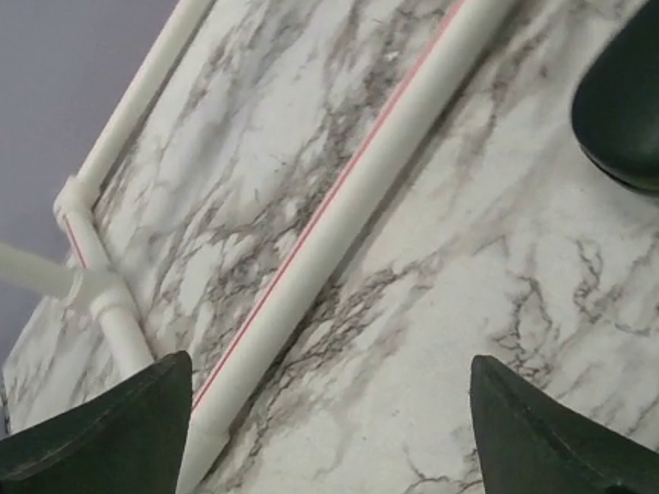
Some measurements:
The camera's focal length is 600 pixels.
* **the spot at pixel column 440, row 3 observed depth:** 357 mm
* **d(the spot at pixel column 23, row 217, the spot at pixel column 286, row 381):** 434 mm
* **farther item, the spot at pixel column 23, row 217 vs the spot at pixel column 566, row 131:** the spot at pixel column 23, row 217
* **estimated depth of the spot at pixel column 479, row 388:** 135 mm
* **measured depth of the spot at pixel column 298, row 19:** 472 mm
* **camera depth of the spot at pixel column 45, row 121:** 607 mm
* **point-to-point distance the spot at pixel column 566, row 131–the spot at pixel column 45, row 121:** 520 mm
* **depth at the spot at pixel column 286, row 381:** 328 mm
